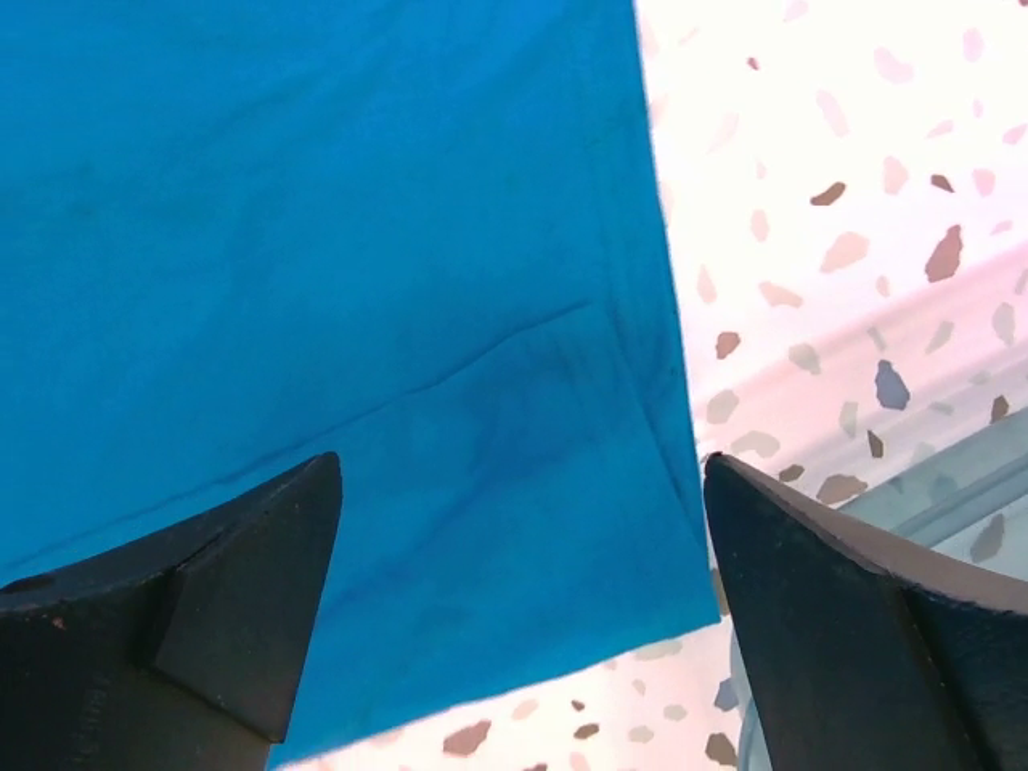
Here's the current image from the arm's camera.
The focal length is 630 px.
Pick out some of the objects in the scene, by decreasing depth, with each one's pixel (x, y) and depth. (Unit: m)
clear plastic container: [969, 500]; 0.255 m
blue cloth: [421, 244]; 0.214 m

